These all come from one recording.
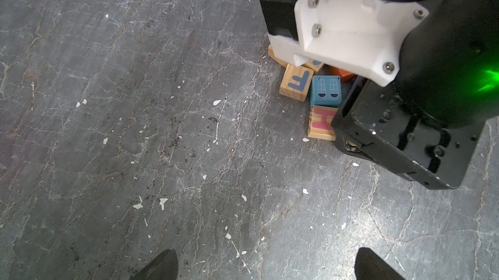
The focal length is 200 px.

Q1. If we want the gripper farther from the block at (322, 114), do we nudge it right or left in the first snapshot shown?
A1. Left

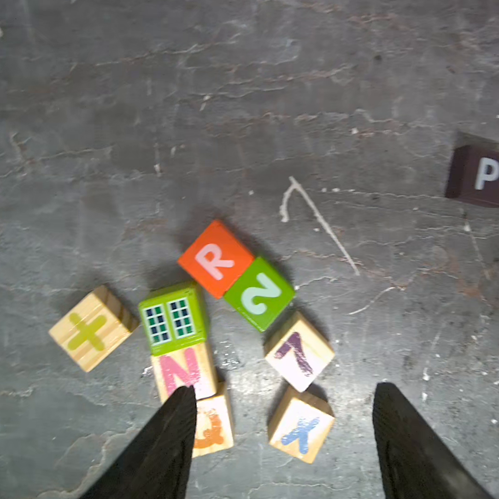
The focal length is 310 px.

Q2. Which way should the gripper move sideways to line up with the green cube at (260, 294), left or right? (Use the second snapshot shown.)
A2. Left

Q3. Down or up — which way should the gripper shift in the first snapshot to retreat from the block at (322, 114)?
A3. Down

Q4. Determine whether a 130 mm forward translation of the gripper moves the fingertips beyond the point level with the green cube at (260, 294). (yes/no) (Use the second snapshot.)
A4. Yes

